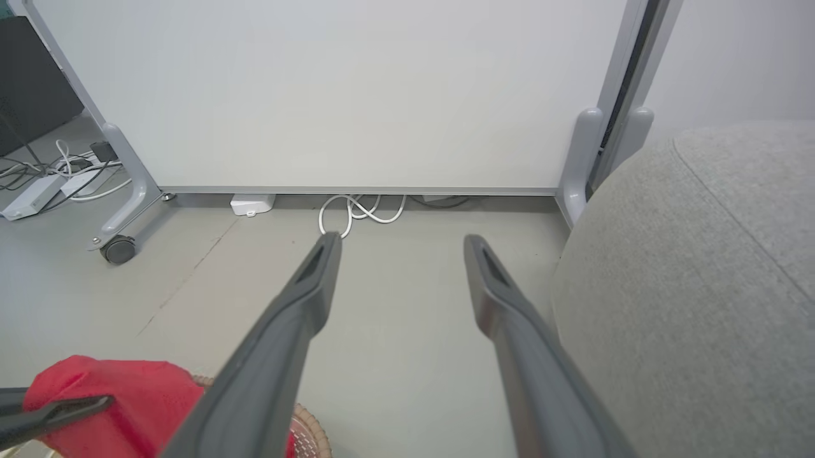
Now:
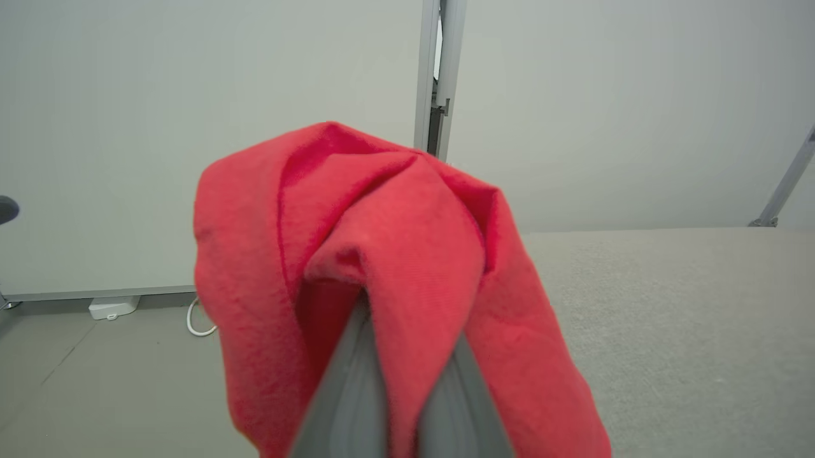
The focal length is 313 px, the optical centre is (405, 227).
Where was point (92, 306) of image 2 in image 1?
[233, 202]
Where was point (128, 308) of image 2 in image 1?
[265, 206]
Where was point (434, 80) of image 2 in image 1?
out of view
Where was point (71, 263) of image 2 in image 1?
[211, 156]
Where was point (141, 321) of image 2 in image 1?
[277, 220]
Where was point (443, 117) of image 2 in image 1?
out of view
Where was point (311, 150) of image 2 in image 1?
moved
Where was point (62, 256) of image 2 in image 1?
[202, 149]
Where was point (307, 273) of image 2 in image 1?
moved
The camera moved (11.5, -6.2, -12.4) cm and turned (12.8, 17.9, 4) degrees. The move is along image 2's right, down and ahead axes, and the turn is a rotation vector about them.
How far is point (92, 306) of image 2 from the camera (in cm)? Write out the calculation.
Match in image 1: (233, 202)
Lens distortion: too large to triangulate
Estimated depth ~ 70.5 cm
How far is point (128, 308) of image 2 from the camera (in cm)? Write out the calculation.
Match in image 1: (265, 206)
Lens distortion: too large to triangulate
Estimated depth ~ 73.1 cm
